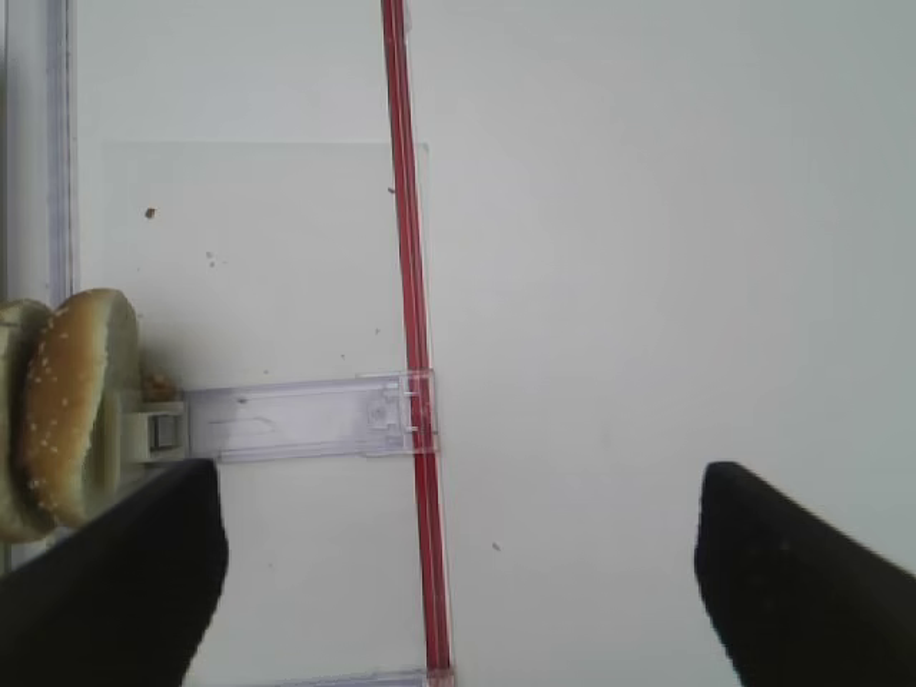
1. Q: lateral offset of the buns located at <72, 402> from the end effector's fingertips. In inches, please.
left by 5.2 in
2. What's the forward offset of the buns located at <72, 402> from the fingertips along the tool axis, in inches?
about 4.6 in
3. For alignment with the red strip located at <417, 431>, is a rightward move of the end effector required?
no
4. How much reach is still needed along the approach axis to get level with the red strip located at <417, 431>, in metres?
about 0.187 m
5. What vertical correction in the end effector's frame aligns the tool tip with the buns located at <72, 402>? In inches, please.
down by 1.6 in
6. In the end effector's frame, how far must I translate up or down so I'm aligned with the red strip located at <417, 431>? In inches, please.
down by 3.7 in
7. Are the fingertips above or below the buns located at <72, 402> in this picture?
below
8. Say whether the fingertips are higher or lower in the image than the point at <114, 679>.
higher
